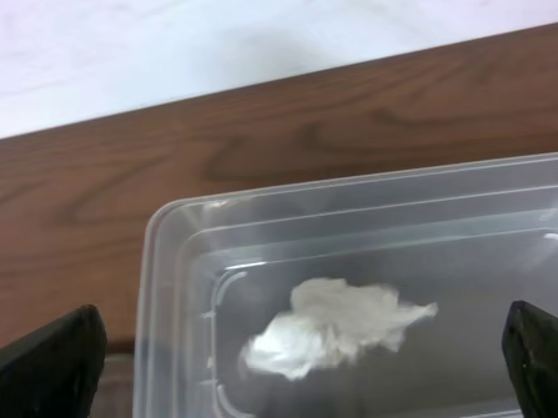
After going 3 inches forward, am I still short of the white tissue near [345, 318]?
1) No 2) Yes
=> 2
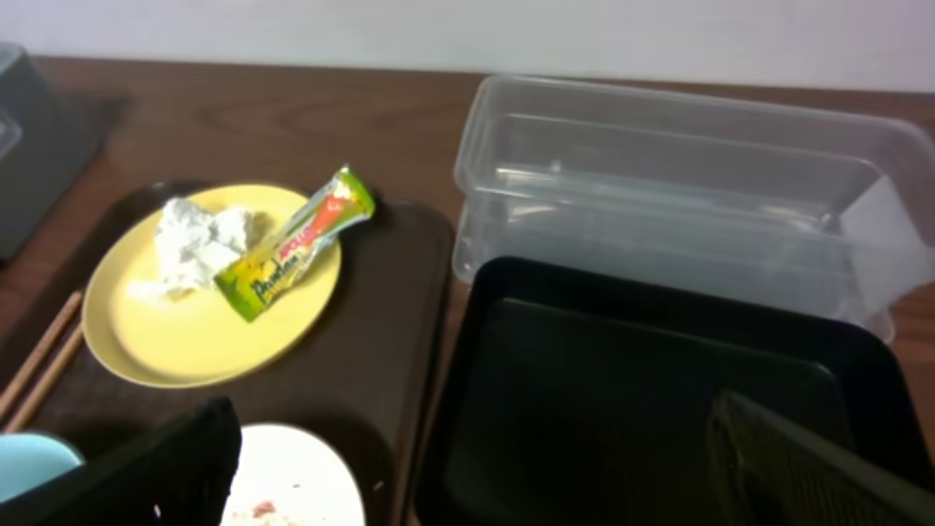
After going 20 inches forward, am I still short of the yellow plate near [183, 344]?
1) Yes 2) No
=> 2
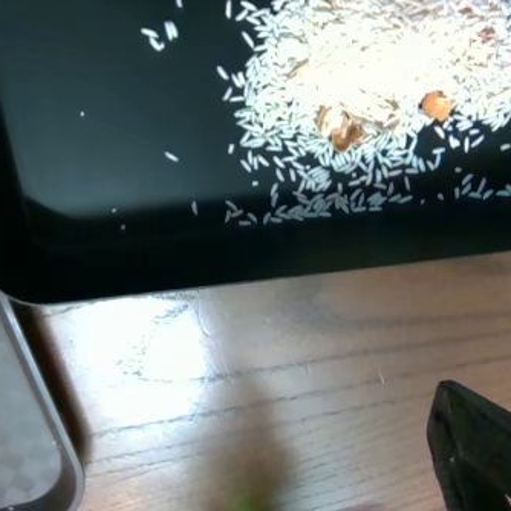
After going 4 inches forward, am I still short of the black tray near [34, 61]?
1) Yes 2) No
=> 1
